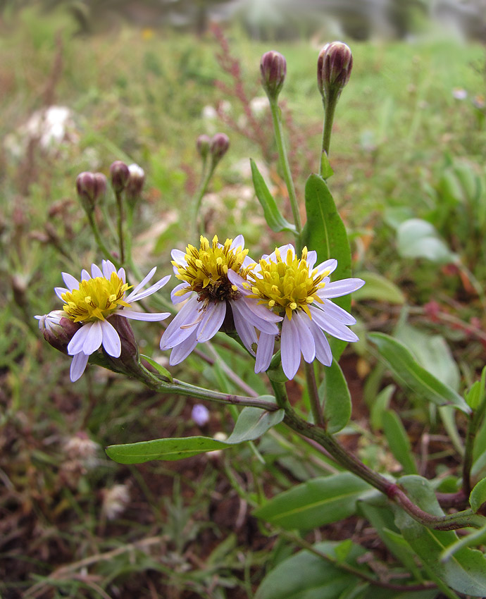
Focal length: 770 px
(1) For my lab report, what is the width of the aster flower at (299, 306)?
Solution: ~0.6 in.
(2) I'm curious how wide the yellow flower center at (212, 269) is.
Solution: ~0.4 in.
(3) how far away is the yellow disc floret at (287, 283) from the camera in this shot
Solution: ~3.9 in.
